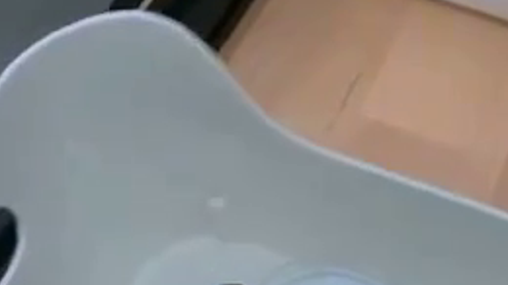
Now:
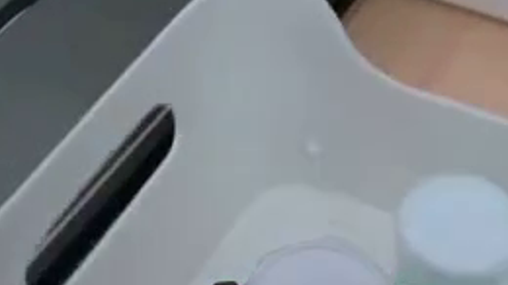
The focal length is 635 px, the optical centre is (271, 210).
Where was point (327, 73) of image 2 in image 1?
[219, 126]
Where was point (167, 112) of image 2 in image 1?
[0, 207]
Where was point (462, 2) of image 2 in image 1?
out of view
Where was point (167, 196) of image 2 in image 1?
out of view
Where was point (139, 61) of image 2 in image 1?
out of view
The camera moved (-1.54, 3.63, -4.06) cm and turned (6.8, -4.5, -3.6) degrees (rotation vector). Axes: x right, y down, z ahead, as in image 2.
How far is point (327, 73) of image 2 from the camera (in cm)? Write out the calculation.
Match in image 1: (219, 126)
Lens distortion: small
Without the rotation = (219, 126) rotated by (-6.8, 4.5, 3.6) degrees = (272, 200)
Parallax in y = 200 - 73 = 127 px
Pixels from centre = 200 - 210 = -10 px
Depth = (focal length * move down - pixels from centre * move ahead) / parallax = (635 * 3.63 - (-10) * (-4.06)) / 127 = (2305.05 - 40.6) / 127 = 2264.45 / 127 = 17.8 cm
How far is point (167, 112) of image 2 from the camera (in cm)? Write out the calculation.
Match in image 1: (0, 207)
Lens distortion: small
Without the rotation = (0, 207) rotated by (-6.8, 4.5, 3.6) degrees = (54, 267)
Parallax in y = 267 - 112 = 155 px
Pixels from centre = 267 - 210 = 57 px
Depth = (focal length * move down - pixels from centre * move ahead) / parallax = (635 * 3.63 - 57 * (-4.06)) / 155 = (2305.05 - (-231.42)) / 155 = 2536.47 / 155 = 16.4 cm
